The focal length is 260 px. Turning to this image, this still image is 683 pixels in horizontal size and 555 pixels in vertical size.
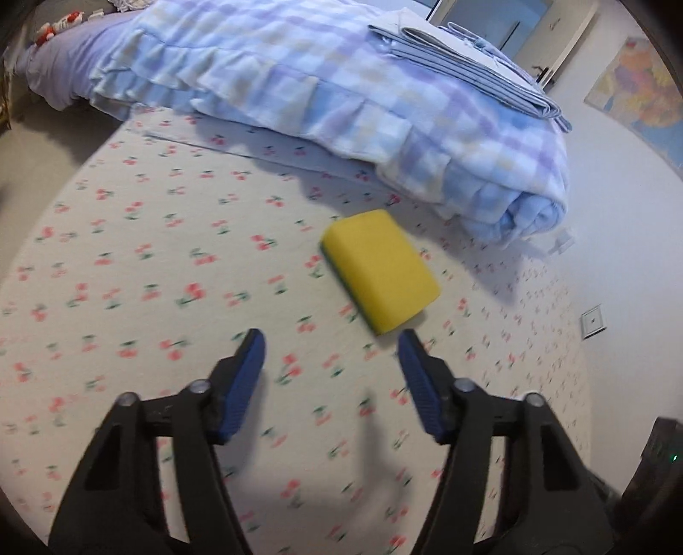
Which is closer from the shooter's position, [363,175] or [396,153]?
[396,153]

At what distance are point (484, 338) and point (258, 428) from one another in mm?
218

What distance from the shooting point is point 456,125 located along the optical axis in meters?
0.193

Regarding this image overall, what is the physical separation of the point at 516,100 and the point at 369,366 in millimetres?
286

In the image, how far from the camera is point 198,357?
131 mm

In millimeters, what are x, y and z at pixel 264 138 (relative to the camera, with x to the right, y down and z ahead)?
(-68, -132, 237)

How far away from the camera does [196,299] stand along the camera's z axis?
14.8 cm

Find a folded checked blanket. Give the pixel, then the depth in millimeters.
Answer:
[325, 86], 186 millimeters

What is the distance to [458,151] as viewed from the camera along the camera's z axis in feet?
0.661

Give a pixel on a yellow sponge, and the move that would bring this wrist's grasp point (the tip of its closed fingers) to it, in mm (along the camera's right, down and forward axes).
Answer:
(380, 271), offset (34, -33, 45)

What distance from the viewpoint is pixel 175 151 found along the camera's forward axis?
0.659ft

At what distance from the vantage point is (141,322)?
0.126m

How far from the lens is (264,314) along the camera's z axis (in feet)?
0.528

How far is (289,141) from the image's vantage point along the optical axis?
0.243 metres

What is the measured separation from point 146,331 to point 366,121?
0.724 ft

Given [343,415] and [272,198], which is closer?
[343,415]

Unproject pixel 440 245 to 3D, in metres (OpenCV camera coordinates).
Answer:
(0.119, -0.025, 0.268)

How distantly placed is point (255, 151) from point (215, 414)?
0.767 ft

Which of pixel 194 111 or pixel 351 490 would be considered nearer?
pixel 351 490
